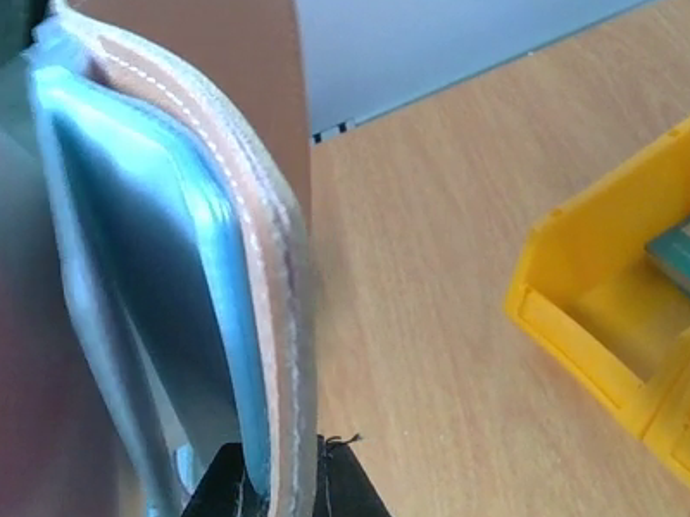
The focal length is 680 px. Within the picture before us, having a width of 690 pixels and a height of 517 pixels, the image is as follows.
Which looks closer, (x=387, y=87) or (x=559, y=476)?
(x=559, y=476)

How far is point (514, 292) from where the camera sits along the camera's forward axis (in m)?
0.45

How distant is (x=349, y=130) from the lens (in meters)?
0.71

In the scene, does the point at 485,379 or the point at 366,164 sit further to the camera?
the point at 366,164

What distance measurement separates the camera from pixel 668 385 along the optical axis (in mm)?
354

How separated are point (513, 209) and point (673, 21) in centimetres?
24.7

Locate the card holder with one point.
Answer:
[249, 54]

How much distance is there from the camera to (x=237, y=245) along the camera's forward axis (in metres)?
0.07

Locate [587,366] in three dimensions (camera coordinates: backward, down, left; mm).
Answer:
(-405, 61, -138)

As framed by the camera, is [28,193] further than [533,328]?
No

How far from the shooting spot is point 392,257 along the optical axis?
568 millimetres

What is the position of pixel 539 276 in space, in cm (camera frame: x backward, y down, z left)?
(-44.2, 1.1, -12.2)

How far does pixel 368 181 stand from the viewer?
0.64 meters

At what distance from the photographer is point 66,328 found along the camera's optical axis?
0.321ft

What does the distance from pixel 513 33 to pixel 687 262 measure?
0.39 metres

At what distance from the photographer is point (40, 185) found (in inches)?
3.66

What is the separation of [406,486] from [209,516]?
1.268 feet

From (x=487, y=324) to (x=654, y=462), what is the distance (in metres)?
0.14
